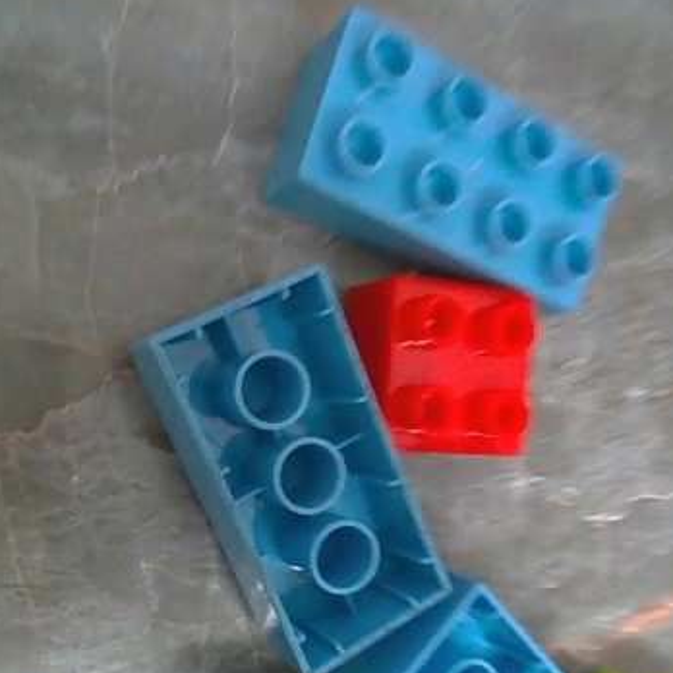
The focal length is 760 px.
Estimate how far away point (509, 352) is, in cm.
14.3
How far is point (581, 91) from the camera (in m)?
0.170
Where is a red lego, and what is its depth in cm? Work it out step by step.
Pixel: (441, 343)
Edge pixels: (434, 450), (442, 278)
Span in the image = √((442 - 434)² + (450 - 278)²) = 172 px
Actual span ≈ 3.2 cm
Distance = focal length · actual span / span in the image = 760 · 3.2 / 172 = 14.1 cm
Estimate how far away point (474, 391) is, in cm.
14.4
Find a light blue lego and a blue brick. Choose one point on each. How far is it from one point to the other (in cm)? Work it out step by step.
Light blue lego: pixel (407, 153), depth ≈ 13.4 cm
Blue brick: pixel (256, 381), depth ≈ 12.8 cm
Offset in the image plane ≈ 4.9 cm
Depth offset = 13.4 - 12.8 = 0.6 cm
Straight-line distance = √(offset in the image plane² + depth offset²) = √(4.9² + 0.6²) = 4.9 cm
